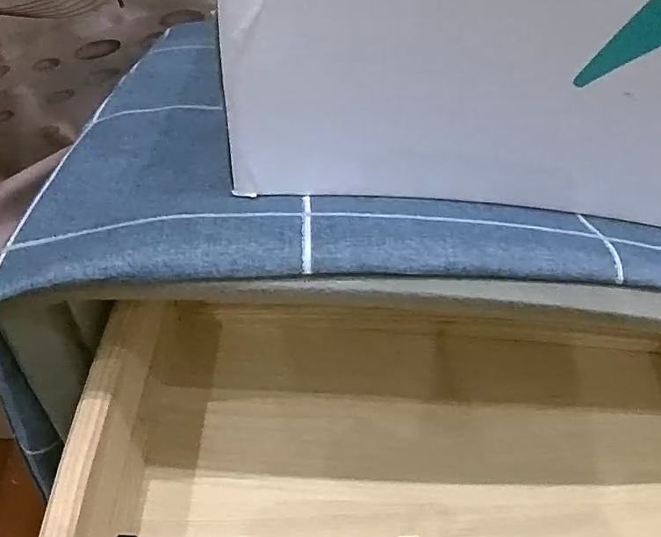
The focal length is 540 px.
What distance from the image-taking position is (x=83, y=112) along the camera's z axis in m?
0.522

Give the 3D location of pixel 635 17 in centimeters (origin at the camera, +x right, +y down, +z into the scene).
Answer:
(11.9, -10.6, 17.1)

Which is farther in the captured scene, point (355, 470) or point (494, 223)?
point (355, 470)

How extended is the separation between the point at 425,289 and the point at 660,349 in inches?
11.36

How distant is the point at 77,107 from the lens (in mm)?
515

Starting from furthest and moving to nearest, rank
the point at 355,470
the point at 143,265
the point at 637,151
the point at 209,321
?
1. the point at 209,321
2. the point at 355,470
3. the point at 637,151
4. the point at 143,265

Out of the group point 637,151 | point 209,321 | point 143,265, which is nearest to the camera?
point 143,265

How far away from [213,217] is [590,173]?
163 millimetres

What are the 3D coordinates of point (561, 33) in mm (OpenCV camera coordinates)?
(88, -94, 181)

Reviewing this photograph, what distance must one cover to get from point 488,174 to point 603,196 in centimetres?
6.0

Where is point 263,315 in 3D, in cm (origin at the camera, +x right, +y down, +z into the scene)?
(-4.4, 3.1, 35.6)

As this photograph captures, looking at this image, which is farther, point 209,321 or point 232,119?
point 209,321

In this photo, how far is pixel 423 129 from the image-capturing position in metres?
0.209

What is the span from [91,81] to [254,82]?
1.288 feet

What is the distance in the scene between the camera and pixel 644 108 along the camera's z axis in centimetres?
19.9

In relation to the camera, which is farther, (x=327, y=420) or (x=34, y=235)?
(x=327, y=420)

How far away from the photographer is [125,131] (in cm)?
27.8

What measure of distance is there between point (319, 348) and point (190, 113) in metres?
0.166

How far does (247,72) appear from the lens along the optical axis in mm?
191

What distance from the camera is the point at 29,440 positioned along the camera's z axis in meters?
0.246

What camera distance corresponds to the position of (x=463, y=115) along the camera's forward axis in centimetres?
20.5

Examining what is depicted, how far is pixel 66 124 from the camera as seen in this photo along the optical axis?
1.722 ft

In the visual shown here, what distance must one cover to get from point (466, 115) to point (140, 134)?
0.168m
